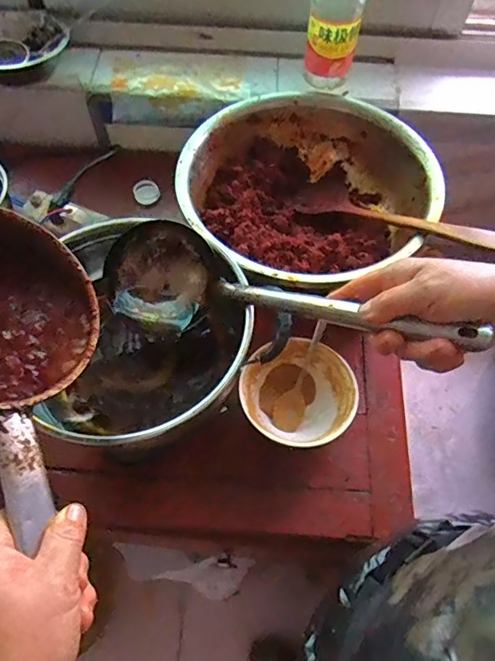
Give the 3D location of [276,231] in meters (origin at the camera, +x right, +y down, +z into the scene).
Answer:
(0.041, -0.142, 0.691)

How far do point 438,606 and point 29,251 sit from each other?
0.378 meters

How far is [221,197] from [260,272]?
0.686 feet

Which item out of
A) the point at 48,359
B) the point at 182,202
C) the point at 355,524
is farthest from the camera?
the point at 182,202

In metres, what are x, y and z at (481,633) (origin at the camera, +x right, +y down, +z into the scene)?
(0.097, 0.125, 0.199)

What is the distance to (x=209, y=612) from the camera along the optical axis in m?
1.287

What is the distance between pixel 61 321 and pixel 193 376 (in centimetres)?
21.5

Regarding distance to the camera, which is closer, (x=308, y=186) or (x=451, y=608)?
(x=451, y=608)

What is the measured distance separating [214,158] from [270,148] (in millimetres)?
116

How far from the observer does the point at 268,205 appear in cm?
73.9

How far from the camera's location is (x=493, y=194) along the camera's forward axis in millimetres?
911

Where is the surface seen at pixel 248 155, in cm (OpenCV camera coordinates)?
(0.2, -27.8, 76.4)

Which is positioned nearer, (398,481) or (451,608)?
(451,608)

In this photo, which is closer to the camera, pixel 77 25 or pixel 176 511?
pixel 176 511

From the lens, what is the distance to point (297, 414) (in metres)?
0.590

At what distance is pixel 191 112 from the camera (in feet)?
2.550

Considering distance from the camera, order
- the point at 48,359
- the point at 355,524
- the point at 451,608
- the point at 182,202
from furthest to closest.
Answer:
the point at 182,202, the point at 355,524, the point at 48,359, the point at 451,608

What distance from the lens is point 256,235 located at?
663 mm

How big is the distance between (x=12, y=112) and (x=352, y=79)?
58.1 cm

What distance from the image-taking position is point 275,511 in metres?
0.565

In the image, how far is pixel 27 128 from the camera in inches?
33.50

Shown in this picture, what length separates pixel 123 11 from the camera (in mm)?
776

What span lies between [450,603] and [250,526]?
367 millimetres
